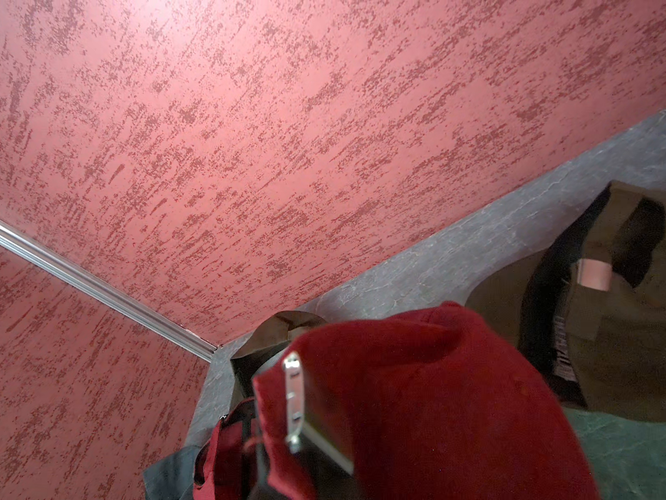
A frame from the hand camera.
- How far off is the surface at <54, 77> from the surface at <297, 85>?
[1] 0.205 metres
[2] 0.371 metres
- [2]
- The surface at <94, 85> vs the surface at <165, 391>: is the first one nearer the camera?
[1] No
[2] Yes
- [2]
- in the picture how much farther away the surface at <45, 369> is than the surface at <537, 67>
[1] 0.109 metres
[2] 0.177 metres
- [2]
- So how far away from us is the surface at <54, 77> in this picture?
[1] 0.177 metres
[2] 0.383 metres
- [2]
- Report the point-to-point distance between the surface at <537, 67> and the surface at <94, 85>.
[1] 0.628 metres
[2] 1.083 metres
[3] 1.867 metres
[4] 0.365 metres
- [1]
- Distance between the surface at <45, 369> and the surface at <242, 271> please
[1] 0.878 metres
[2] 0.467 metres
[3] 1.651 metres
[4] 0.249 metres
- [2]
